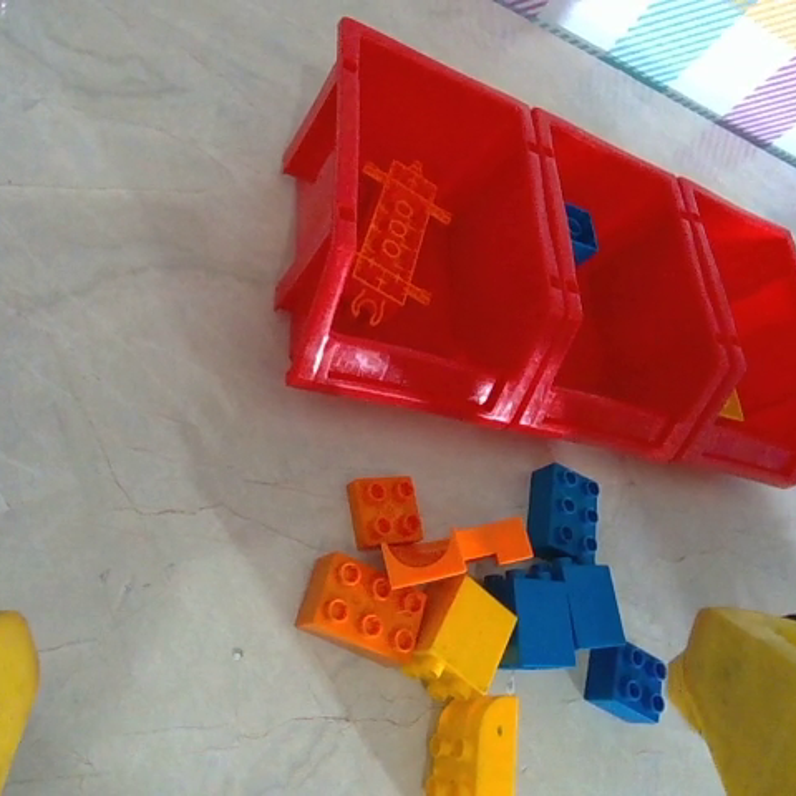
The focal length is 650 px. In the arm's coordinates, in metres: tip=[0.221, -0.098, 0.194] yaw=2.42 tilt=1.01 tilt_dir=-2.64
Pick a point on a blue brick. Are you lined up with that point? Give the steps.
Blue brick: at (626, 675)
Going straight down, the gripper lands at: (122, 695)
Gap right in the picture: about 0.235 m
Gap up in the picture: about 0.011 m
Picture right, in the arm's axes = (cos(yaw), sin(yaw)) = (cos(2.42), sin(2.42)) = (-0.751, 0.661)
Picture up, in the arm's axes = (-sin(yaw), cos(yaw)) = (-0.661, -0.751)
Move = gap right * picture right + gap up * picture up = 0.235 * (-0.751, 0.661) + 0.011 * (-0.661, -0.751) = (-0.184, 0.147) m
New position = tip + move = (0.221, -0.098) + (-0.184, 0.147) = (0.037, 0.049) m
Length of the move = sqrt((-0.184)^2 + 0.147^2) = 0.236 m
Lined up (within 0.02 m)? 0.236 >= 0.02, so no
